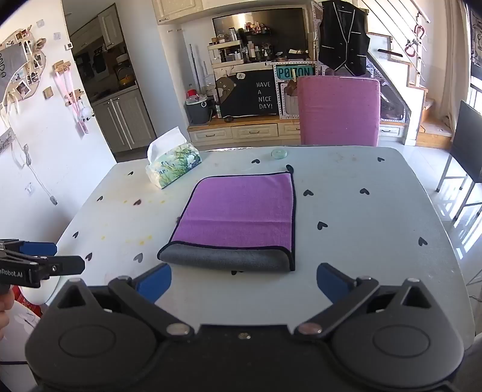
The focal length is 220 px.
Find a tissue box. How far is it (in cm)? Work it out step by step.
Position in the image: (179, 159)
Edge pixels: (150, 179), (196, 148)
Size in the image = √((196 - 150)² + (179 - 148)²) = 55 px
Actual size ≈ 18.1 cm
Depth = focal length × actual size / size in the image = 220 × 18.1 / 55 = 72.4 cm
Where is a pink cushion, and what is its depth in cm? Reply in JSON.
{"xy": [339, 108], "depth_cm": 165.5}
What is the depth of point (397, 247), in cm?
40.1
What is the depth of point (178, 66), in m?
1.957
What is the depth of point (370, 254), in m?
0.406
